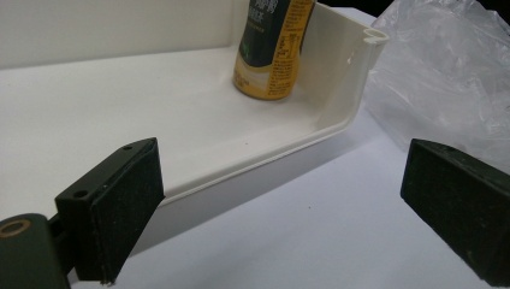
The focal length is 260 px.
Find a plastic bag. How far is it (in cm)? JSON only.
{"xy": [438, 87], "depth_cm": 23.1}
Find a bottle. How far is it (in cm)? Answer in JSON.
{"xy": [266, 68], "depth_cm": 22.6}
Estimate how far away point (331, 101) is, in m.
0.214
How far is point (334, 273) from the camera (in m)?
0.139
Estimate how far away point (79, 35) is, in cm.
23.2
